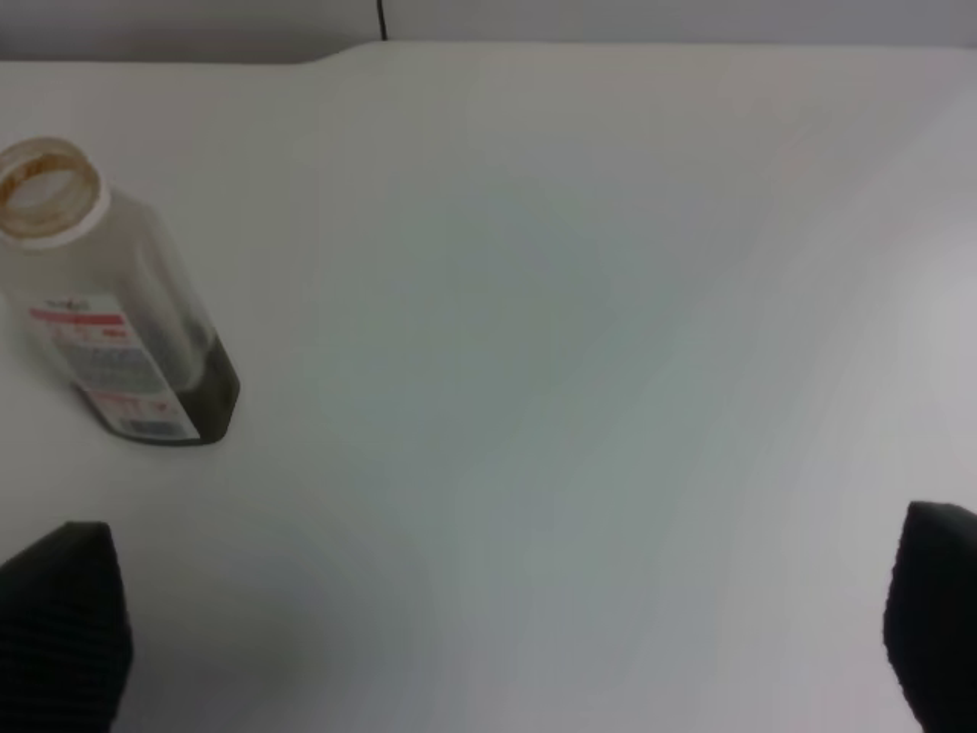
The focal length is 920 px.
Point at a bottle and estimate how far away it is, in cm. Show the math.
Position in the image: (93, 278)
Opposite edges: (33, 333), (178, 261)
Size in pixels = √((178 − 33)² + (333 − 261)²) = 162 px
Physical size ≈ 5.7 cm
Depth = focal length × physical size / size in pixels = 920 × 5.7 / 162 = 32.4 cm
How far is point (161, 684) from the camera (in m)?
0.340
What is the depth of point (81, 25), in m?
0.579
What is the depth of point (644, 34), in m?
0.558
